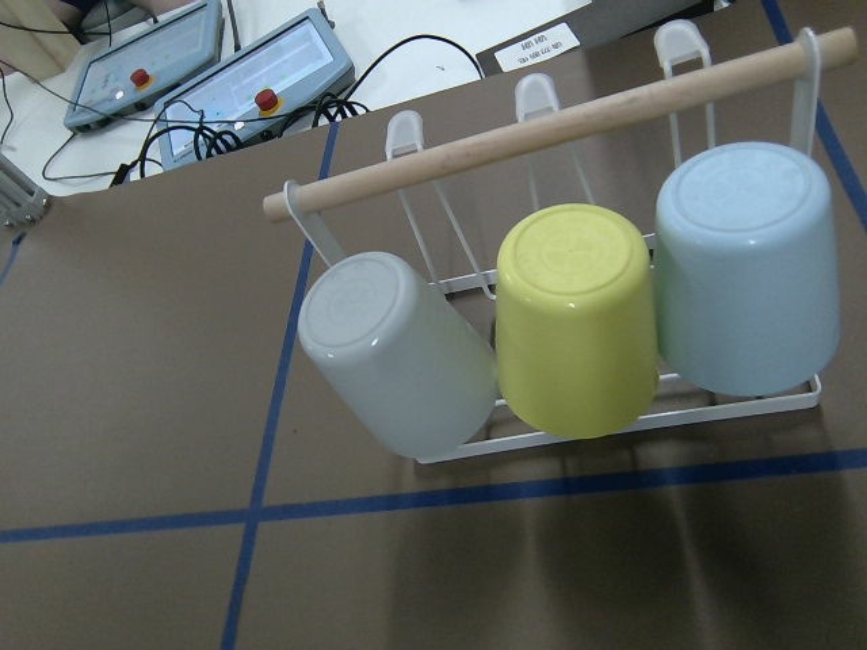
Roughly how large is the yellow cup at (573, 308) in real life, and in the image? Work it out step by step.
True span ≈ 10.3 cm
Edges: (569, 204), (580, 436)
Apparent span = √((580 − 569)² + (436 − 204)²) = 232 px
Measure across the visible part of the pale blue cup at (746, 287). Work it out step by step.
True span ≈ 10.4 cm
Edges: (741, 144), (750, 394)
Apparent span = √((750 − 741)² + (394 − 144)²) = 250 px
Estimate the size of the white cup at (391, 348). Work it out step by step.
True span ≈ 10.1 cm
Edges: (322, 275), (473, 434)
Apparent span = √((473 − 322)² + (434 − 275)²) = 219 px
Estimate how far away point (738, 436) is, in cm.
33.3
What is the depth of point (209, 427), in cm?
46.7
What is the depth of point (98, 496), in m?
0.467
